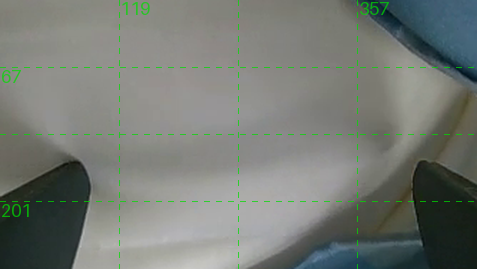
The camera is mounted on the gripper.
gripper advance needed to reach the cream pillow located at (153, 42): 1.7 centimeters
